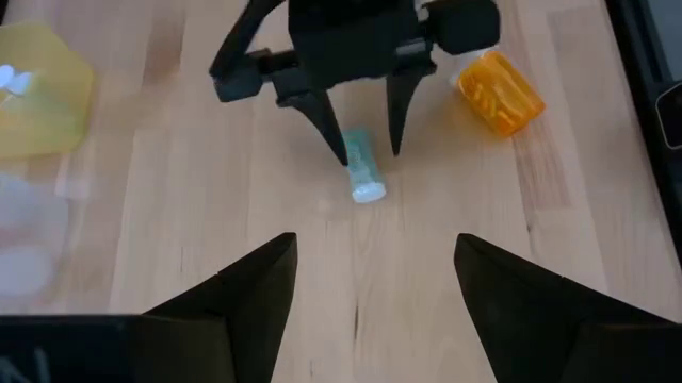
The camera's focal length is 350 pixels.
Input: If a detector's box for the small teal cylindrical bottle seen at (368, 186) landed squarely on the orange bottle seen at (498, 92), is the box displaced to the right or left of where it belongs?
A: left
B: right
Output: B
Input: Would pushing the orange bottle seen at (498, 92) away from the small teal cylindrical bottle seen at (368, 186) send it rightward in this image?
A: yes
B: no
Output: A
